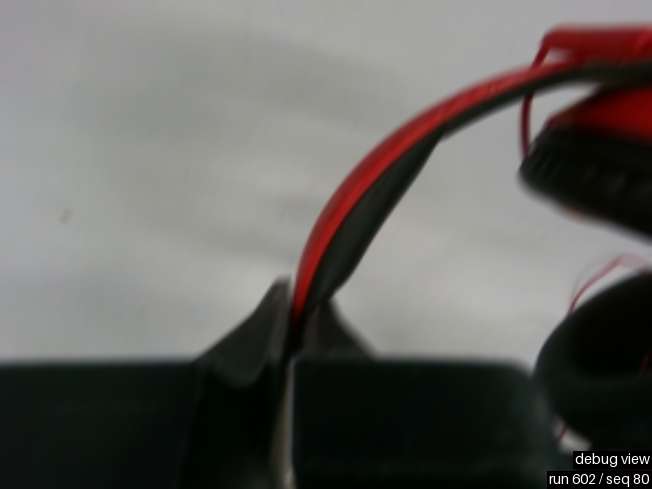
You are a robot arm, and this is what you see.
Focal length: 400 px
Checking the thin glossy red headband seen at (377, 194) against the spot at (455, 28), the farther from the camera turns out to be the spot at (455, 28).
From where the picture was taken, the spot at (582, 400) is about 14.5 cm away.
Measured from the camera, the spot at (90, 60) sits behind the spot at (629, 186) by 23.1 cm.
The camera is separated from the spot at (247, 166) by 37.7 cm.
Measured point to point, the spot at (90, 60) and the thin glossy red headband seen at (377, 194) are 34.6 cm apart.
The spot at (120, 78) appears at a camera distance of 34.8 cm.
